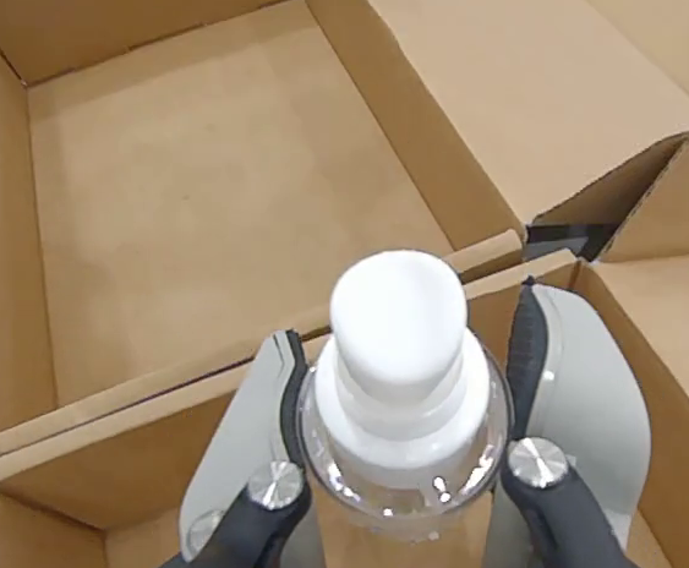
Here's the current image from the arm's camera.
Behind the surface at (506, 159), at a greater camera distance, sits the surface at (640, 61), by fourteen centimetres.
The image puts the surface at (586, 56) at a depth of thirty-four centimetres.
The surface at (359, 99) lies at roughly thirty-seven centimetres from the camera.
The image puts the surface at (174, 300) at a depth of thirty-one centimetres.
